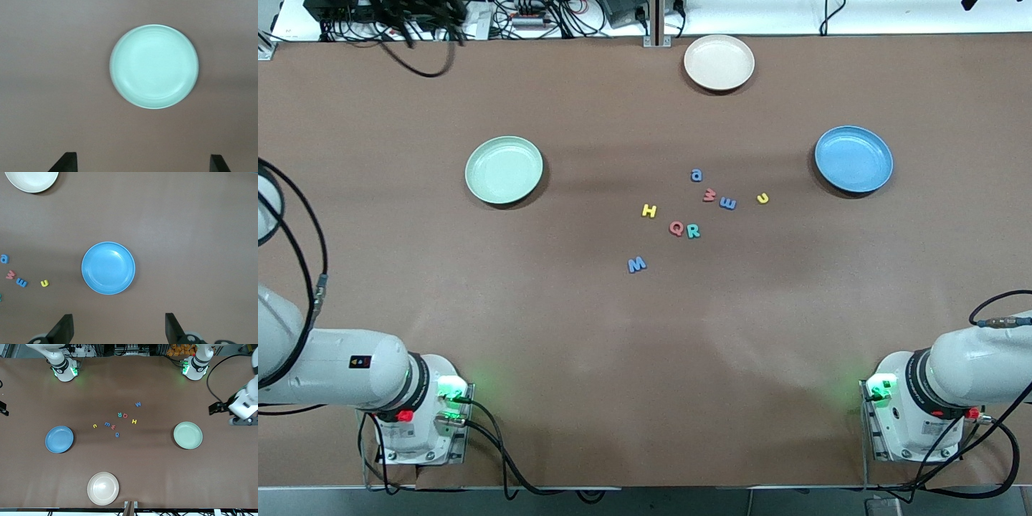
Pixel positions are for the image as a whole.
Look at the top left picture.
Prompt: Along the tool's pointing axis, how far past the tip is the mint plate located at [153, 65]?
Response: 382 millimetres

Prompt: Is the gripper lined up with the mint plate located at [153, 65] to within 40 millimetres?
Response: No

